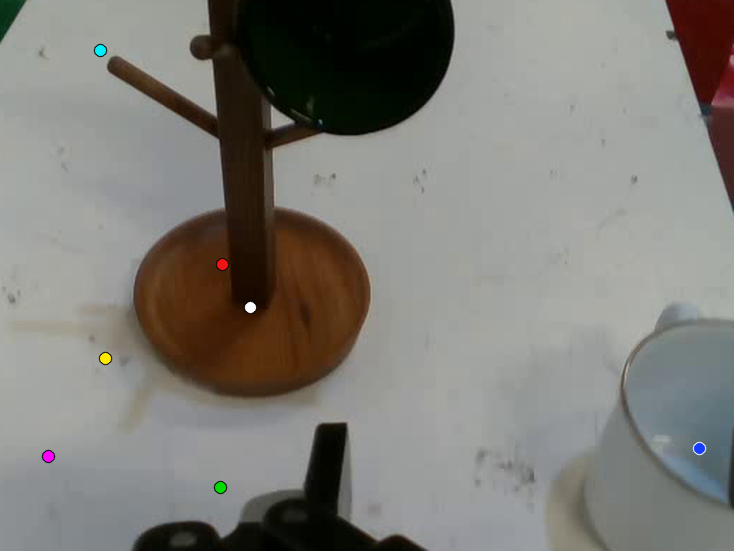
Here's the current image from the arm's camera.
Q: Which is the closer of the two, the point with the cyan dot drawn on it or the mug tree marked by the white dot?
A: The mug tree marked by the white dot, I think.
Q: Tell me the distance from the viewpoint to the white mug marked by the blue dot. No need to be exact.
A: Estimated at 47 cm.
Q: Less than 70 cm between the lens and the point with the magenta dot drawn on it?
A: yes
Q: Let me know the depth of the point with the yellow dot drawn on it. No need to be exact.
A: It's about 52 cm away.
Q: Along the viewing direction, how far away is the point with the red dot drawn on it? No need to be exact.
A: About 56 cm.
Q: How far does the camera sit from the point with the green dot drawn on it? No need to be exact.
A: Around 47 cm.
